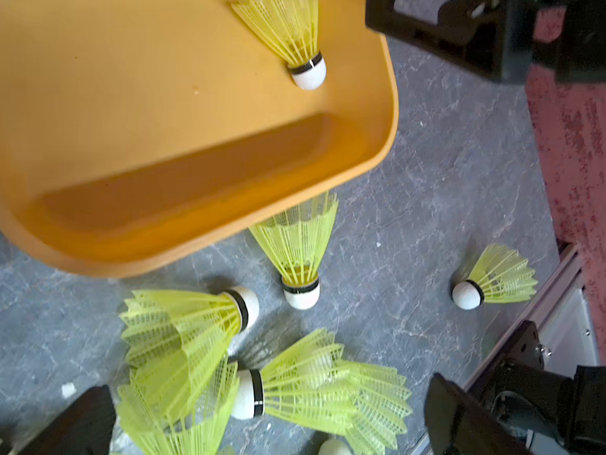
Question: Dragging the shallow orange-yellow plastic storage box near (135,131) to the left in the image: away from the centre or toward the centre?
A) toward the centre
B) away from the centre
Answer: B)

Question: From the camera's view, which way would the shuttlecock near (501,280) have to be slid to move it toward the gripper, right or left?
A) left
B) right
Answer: A)

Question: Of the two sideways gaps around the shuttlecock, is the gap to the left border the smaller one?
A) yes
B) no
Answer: B)

